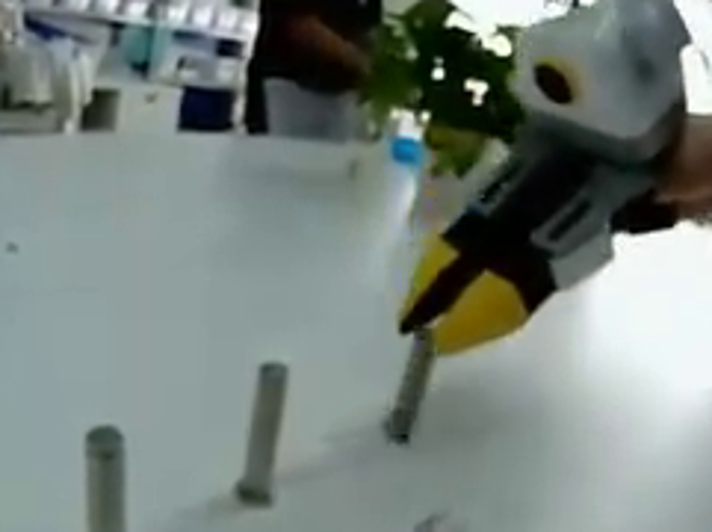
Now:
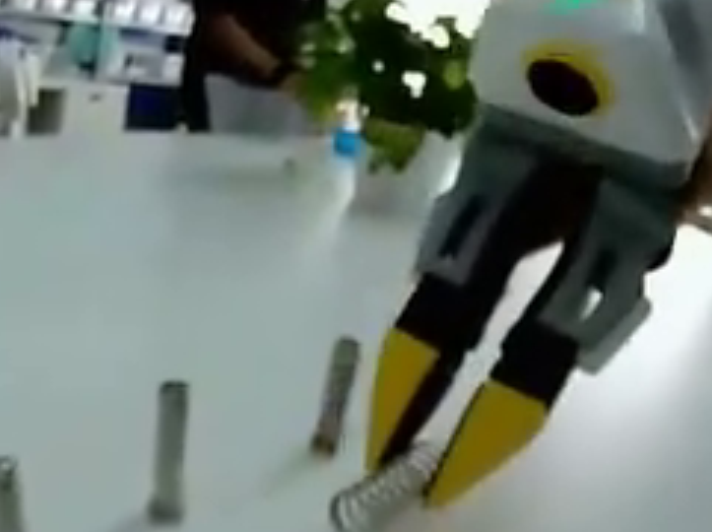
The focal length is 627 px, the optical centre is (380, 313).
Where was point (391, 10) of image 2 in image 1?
[453, 18]
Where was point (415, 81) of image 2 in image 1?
[477, 88]
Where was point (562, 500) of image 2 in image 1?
[619, 495]
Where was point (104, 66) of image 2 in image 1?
[157, 68]
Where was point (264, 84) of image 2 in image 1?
[332, 89]
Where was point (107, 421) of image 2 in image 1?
[190, 406]
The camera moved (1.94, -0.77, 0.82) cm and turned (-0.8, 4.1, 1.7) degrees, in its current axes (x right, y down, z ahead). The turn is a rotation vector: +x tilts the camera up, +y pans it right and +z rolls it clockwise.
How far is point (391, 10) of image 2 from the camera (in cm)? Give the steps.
In image 1: (453, 18)
Lens distortion: too large to triangulate
Depth ~ 85.6 cm
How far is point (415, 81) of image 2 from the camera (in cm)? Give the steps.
In image 1: (477, 88)
Lens distortion: too large to triangulate
Depth ~ 84.0 cm
